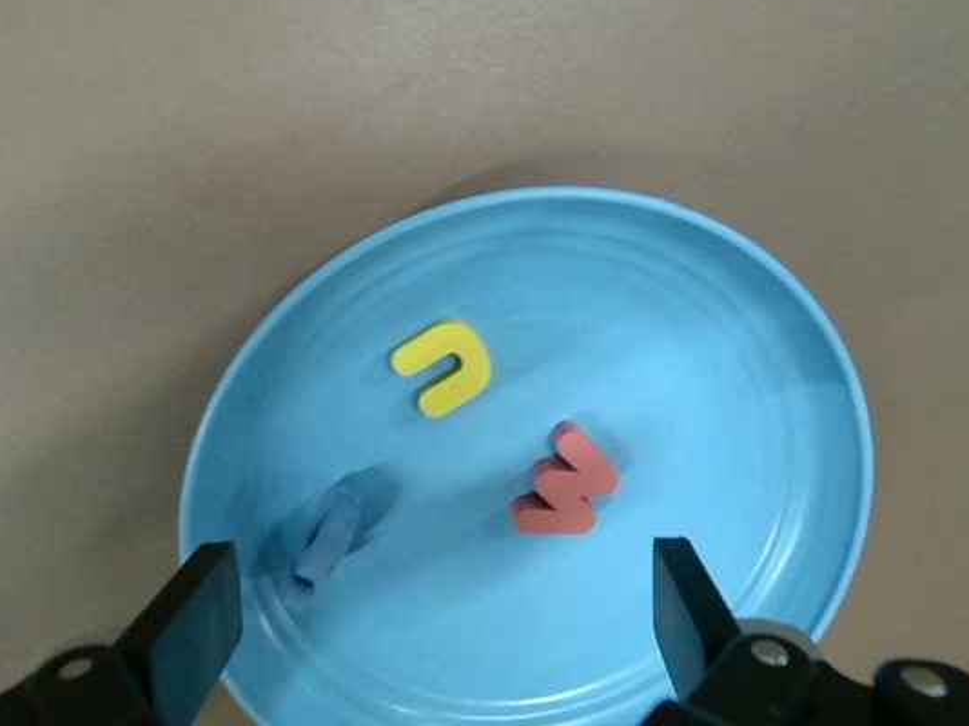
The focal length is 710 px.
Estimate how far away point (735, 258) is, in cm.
18.8
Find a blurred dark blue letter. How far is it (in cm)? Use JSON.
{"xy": [332, 527], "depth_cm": 19.4}
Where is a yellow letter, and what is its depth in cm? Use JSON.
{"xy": [476, 363], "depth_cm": 19.7}
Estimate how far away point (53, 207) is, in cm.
18.1
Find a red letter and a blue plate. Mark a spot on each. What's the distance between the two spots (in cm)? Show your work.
Red letter: pixel (567, 481), depth ≈ 21.2 cm
Blue plate: pixel (692, 329), depth ≈ 20.6 cm
Offset across the image ≈ 5.9 cm
Depth offset = 21.2 − 20.6 = 0.6 cm
Straight-line distance = √(offset across the image² + depth offset²) = √(5.9² + 0.6²) = 5.9 cm
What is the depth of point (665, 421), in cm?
21.6
